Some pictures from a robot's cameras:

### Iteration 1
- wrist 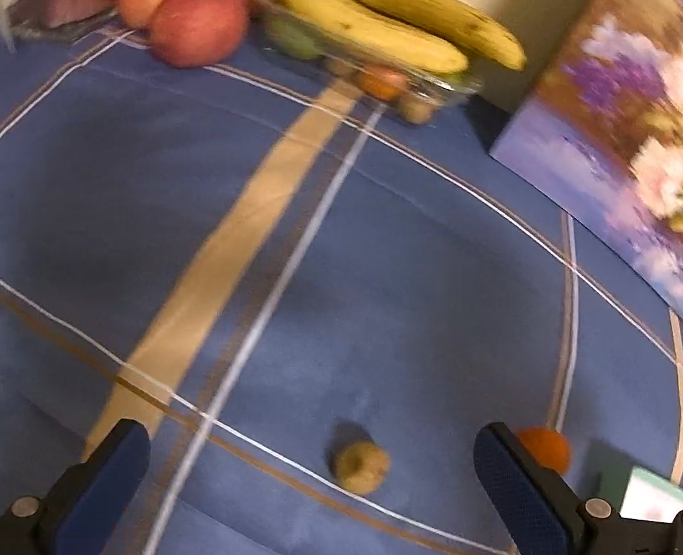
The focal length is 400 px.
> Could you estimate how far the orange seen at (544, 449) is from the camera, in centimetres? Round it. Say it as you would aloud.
eighteen centimetres

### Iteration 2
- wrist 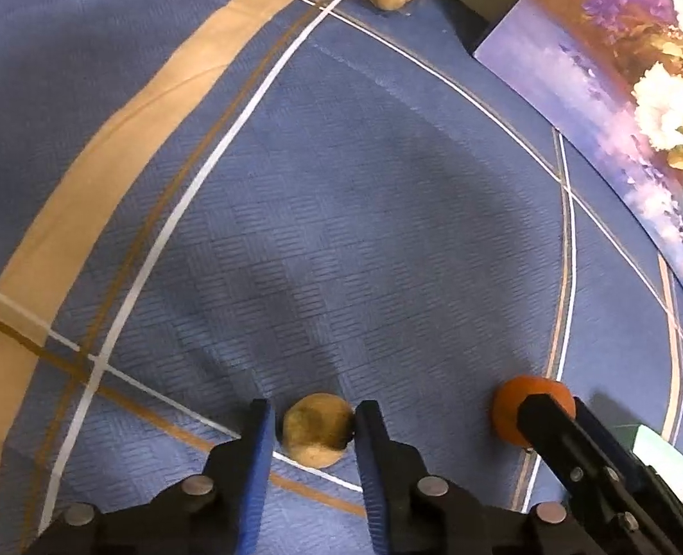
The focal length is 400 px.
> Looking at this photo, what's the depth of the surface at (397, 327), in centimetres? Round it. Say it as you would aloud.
fifteen centimetres
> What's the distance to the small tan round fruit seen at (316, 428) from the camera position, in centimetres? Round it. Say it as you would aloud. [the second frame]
eleven centimetres
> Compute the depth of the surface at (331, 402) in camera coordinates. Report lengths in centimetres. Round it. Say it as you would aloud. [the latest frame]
twelve centimetres
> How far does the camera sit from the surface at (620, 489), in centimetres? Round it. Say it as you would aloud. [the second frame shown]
nine centimetres
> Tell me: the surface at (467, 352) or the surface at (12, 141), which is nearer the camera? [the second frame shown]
the surface at (12, 141)
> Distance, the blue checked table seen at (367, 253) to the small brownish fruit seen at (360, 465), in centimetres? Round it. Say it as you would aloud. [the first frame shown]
twelve centimetres
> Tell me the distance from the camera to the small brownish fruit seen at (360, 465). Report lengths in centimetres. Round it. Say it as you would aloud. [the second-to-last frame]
sixteen centimetres
